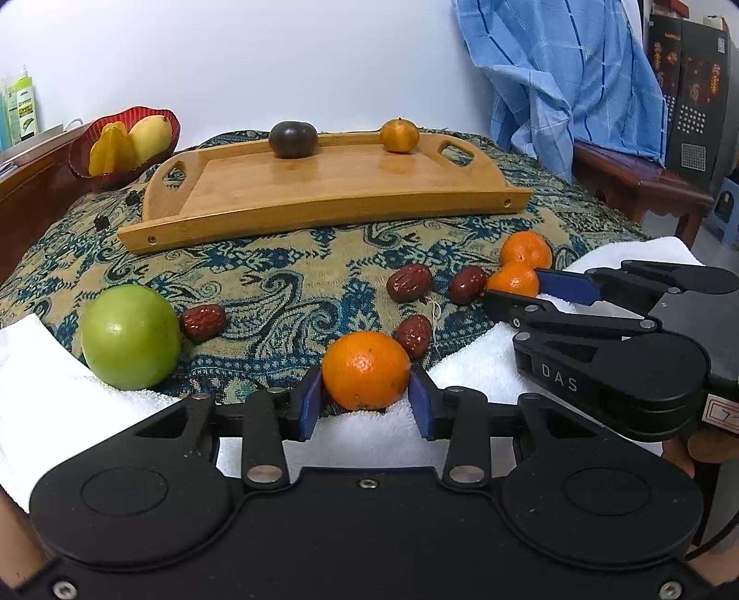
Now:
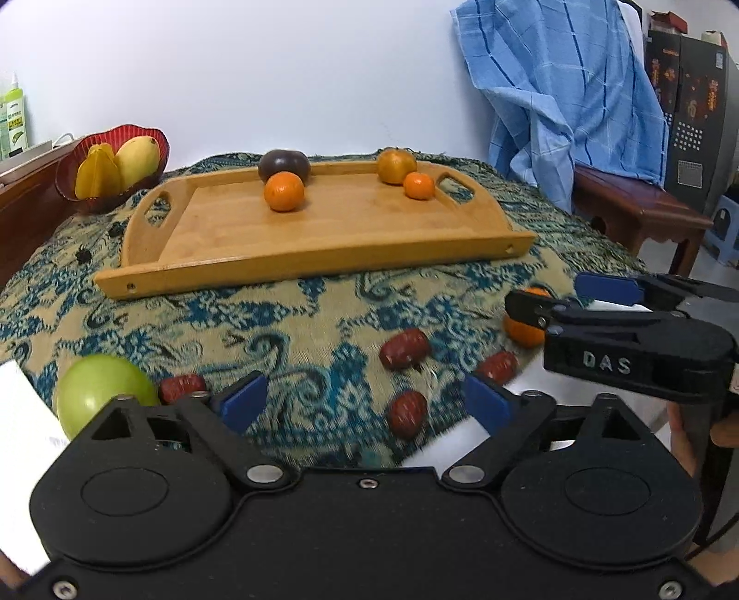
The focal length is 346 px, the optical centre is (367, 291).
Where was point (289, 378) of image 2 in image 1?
[303, 309]
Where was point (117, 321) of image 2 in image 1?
[137, 272]
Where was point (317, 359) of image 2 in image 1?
[329, 292]
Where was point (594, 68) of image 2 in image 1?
[592, 47]
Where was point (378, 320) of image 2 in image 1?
[385, 260]
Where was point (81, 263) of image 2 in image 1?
[99, 229]
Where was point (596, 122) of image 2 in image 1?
[595, 99]
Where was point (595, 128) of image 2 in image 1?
[594, 105]
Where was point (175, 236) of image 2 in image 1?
[191, 198]
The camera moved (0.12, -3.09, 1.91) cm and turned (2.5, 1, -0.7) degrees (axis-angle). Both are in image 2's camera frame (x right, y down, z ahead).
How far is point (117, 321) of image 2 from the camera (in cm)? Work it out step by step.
In image 1: (137, 272)
Lens distortion: too large to triangulate
Depth: about 21.0 cm
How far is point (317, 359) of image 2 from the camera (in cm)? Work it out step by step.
In image 1: (329, 292)
Lens distortion: small
Without the rotation = (329, 292) rotated by (-2.5, -1, 0.7) degrees = (323, 307)
Shift in y = 307 - 359 = -52 px
Pixels from centre = 307 - 291 = 16 px
Depth = (focal length * move down - pixels from centre * move ahead) / shift = (346 * (-3.09) - 16 * 1.91) / (-52) = (-1069.14 - 30.56) / (-52) = -1099.7 / (-52) = 21.1 cm
